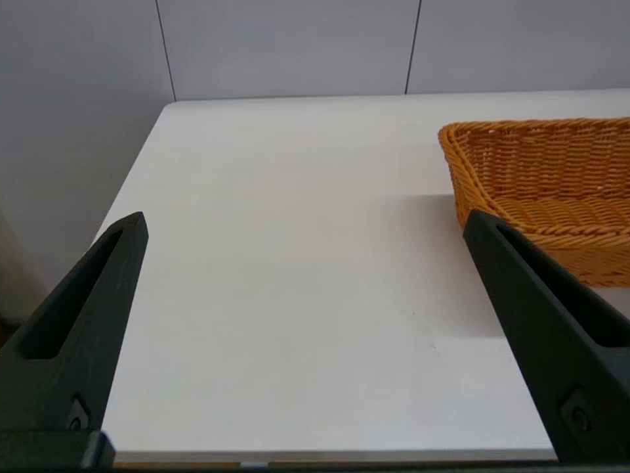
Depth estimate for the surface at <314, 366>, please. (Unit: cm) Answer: 33.1 centimeters
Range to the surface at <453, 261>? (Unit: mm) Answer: 429 millimeters
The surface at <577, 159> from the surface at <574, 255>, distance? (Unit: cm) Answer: 18.1 centimeters
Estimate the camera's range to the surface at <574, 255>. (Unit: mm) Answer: 341 millimeters
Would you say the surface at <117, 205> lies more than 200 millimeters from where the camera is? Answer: yep
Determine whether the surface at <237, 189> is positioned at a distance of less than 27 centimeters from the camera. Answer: nope
